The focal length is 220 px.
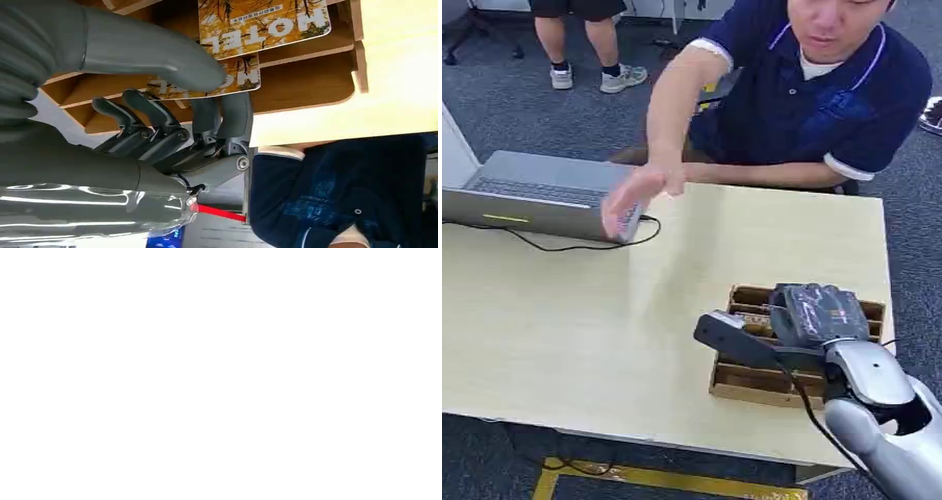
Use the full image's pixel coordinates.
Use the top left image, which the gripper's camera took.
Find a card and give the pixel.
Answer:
(227, 77)

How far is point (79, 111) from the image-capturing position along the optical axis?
19.5cm
